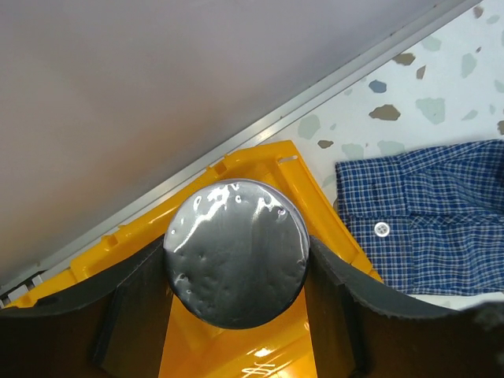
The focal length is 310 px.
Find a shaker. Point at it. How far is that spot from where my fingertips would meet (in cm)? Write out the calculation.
Where the fingertips would meet: pixel (240, 242), depth ≈ 14.8 cm
Shaker: pixel (235, 260), depth ≈ 11.5 cm
Forward = object depth − fingertip depth = 11.5 − 14.8 = -3.3 cm
Right of the fingertips ≈ 0.0 cm
Down from the fingertips ≈ 0.1 cm
Distance = √(forward² + right² + down²) = √((-3.3)² + 0.0² + 0.1²) = 3.3 cm
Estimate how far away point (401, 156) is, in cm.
26.3
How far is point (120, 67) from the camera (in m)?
0.15
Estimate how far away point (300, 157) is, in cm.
24.3
